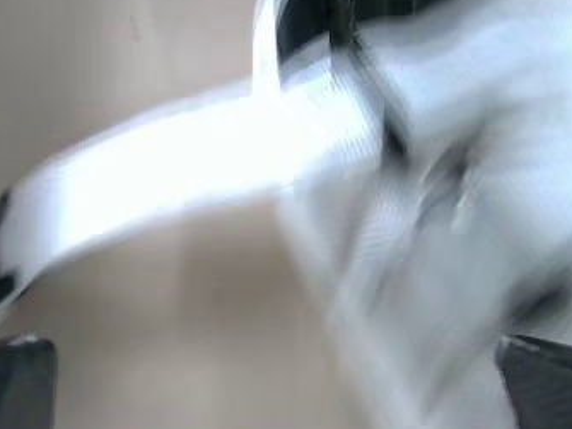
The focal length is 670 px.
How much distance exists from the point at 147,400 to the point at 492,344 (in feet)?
0.24

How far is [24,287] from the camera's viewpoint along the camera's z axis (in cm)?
14.3

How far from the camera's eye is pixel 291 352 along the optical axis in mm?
159

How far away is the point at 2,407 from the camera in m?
0.07

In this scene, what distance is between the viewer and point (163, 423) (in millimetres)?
142

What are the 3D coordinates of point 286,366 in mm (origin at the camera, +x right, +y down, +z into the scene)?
(0, 36, 158)

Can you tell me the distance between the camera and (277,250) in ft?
0.56

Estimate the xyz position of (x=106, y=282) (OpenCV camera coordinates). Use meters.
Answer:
(-0.042, 0.016, 0.152)

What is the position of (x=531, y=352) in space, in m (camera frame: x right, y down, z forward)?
(0.033, 0.019, 0.093)

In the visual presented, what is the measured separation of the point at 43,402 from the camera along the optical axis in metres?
0.09

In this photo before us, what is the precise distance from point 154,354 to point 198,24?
10.0cm

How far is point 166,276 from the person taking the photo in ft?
0.52

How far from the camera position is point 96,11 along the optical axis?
0.621 ft

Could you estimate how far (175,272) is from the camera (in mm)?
159
